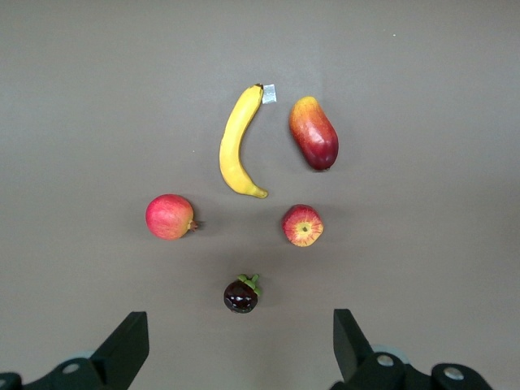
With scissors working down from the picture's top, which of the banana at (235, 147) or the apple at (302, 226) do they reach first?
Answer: the banana
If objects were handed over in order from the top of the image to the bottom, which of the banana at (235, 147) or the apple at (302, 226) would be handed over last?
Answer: the apple
